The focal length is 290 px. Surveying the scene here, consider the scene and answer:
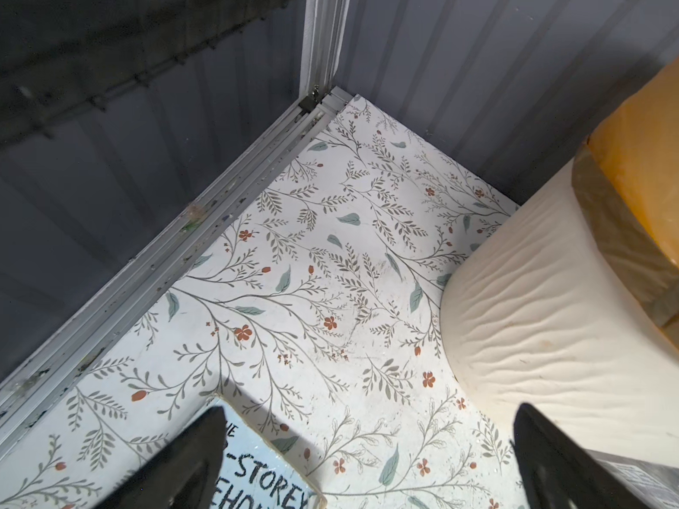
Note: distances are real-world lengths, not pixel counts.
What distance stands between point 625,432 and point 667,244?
0.448ft

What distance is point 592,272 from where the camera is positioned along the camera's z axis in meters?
0.161

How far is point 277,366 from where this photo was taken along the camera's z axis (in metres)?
0.304

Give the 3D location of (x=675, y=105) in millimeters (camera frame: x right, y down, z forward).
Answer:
(159, -66, 122)

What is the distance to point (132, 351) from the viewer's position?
28.7 cm

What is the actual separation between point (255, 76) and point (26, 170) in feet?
0.842

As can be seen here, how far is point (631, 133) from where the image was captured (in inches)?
5.70

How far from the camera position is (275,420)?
0.932 ft

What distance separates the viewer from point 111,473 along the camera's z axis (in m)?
0.250

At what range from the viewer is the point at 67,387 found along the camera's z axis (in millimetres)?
276

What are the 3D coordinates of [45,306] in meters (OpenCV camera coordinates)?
(-0.270, 0.045, 0.299)

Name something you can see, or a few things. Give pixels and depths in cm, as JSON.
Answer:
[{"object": "bin", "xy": [537, 319], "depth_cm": 20.4}]

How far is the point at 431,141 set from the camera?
19.96 inches

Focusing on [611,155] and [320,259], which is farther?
[320,259]

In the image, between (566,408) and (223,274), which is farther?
(223,274)

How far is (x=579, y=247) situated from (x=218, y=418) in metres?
0.210

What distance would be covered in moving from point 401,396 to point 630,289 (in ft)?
0.767

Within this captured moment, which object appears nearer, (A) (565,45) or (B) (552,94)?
(A) (565,45)
